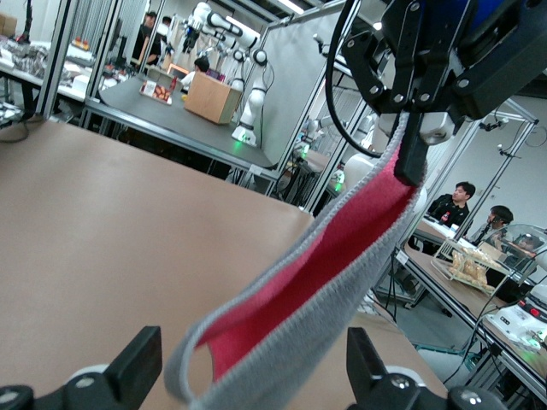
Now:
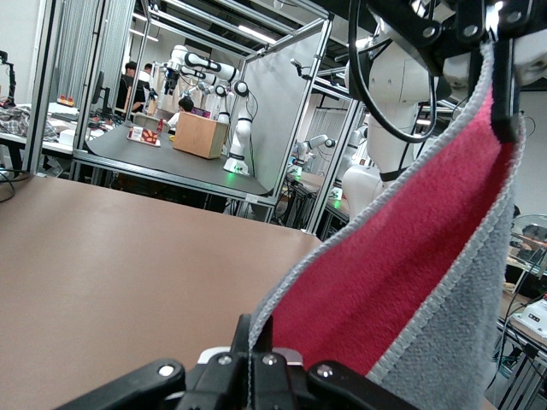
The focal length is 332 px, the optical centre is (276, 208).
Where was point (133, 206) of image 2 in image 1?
[140, 162]
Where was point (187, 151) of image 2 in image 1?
[198, 113]
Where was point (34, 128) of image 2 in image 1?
[51, 73]
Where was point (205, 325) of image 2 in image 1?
[196, 283]
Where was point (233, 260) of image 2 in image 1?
[230, 228]
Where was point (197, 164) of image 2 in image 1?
[206, 128]
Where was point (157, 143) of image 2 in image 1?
[169, 101]
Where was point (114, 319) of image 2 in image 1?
[114, 266]
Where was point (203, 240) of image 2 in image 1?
[204, 204]
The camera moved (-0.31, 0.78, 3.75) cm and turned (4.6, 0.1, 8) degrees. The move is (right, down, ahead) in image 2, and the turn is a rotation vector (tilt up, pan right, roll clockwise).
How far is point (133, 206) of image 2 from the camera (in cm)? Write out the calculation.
In image 1: (140, 162)
Lens distortion: small
With the camera's turn undone = (140, 162) rotated by (-4.6, -0.1, -8) degrees = (137, 208)
Disparity in x = 137 − 133 = 4 px, too small to triangulate
Depth by eye ≈ 116.8 cm
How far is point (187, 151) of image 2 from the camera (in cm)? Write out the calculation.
In image 1: (198, 113)
Lens distortion: small
With the camera's turn undone = (198, 113) rotated by (-4.6, -0.1, -8) degrees = (188, 153)
Disparity in y = 153 − 151 = 2 px, too small to triangulate
Depth by eye ≈ 249.5 cm
